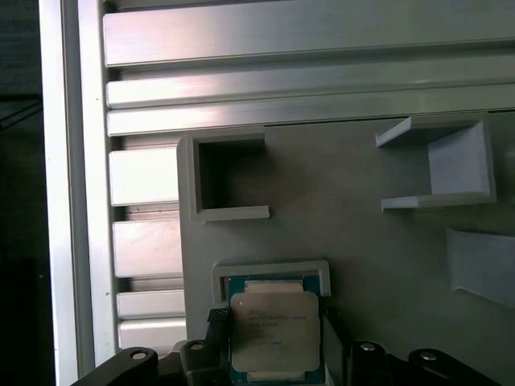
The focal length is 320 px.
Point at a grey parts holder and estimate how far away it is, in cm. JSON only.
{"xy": [455, 140], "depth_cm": 14.6}
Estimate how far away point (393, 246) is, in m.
0.169
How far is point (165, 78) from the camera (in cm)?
18.2
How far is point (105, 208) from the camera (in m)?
0.179
